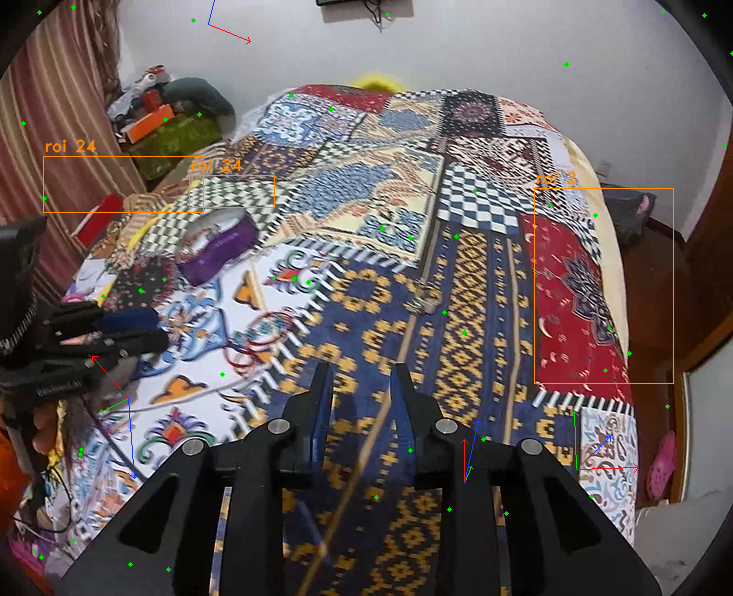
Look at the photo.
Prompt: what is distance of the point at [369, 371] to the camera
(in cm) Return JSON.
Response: {"answer_cm": 15.5}

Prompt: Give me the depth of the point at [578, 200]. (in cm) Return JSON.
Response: {"answer_cm": 32.3}

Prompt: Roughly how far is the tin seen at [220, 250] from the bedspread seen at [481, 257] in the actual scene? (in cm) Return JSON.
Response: {"answer_cm": 25.3}

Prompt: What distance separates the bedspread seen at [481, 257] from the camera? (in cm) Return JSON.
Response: {"answer_cm": 22.3}

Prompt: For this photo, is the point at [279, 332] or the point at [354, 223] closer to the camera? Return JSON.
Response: {"answer": "point at [279, 332]"}

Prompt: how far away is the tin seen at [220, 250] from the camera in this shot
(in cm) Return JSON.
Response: {"answer_cm": 26.8}

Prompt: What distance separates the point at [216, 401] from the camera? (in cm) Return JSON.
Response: {"answer_cm": 14.1}

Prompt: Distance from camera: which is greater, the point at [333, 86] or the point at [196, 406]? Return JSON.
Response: {"answer": "point at [333, 86]"}

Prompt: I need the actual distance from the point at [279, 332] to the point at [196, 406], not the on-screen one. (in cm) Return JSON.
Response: {"answer_cm": 7.1}

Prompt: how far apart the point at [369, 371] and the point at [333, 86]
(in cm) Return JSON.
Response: {"answer_cm": 78.8}

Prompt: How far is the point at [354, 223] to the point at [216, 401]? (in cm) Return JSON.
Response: {"answer_cm": 17.7}

